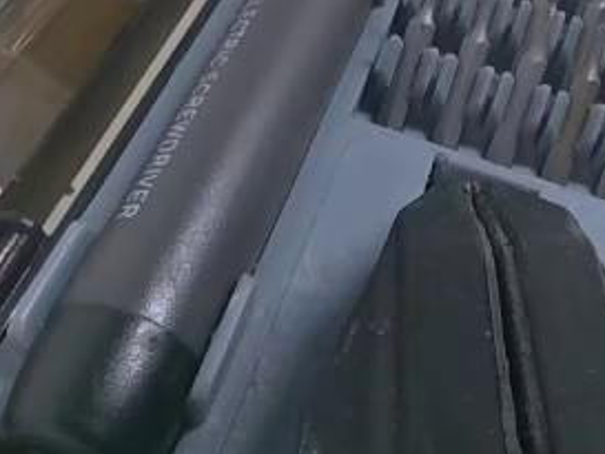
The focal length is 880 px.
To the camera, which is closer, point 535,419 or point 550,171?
point 535,419

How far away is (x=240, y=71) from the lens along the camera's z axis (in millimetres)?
107

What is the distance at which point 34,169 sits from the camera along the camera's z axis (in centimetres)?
11.2

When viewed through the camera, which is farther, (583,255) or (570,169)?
(570,169)

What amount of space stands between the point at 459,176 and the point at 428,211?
0.02 metres

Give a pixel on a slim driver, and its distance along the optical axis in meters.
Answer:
(244,87), 0.105 meters

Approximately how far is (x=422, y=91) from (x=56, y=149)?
0.05m

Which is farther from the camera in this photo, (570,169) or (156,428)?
(570,169)

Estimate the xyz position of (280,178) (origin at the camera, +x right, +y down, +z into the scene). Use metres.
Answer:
(-0.002, -0.006, 0.101)

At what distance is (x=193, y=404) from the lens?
0.291ft

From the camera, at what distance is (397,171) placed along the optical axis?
10.6 centimetres

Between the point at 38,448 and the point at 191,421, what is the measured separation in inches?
0.55

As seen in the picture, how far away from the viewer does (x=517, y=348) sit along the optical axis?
2.53 inches

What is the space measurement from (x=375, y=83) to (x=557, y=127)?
2.4 centimetres

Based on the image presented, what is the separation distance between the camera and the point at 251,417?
0.09 meters

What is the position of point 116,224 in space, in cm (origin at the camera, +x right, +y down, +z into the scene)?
(-1.9, 0.0, 9.4)

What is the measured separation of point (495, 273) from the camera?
7.3 cm

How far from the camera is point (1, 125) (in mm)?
114
